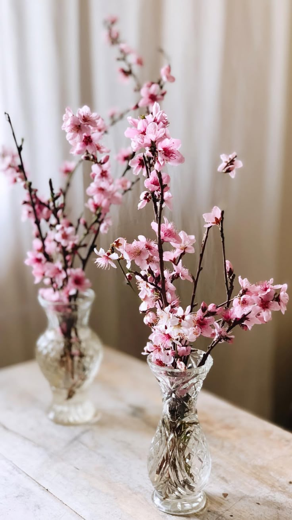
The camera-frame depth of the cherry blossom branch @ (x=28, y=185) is 114.9 centimetres.
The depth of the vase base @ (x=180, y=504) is 101.1 centimetres.
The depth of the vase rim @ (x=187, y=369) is 97.1 centimetres.
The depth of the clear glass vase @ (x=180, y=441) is 100.7 centimetres.
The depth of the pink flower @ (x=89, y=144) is 102.3 centimetres.
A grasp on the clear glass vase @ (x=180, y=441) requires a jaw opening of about 6.7 centimetres.
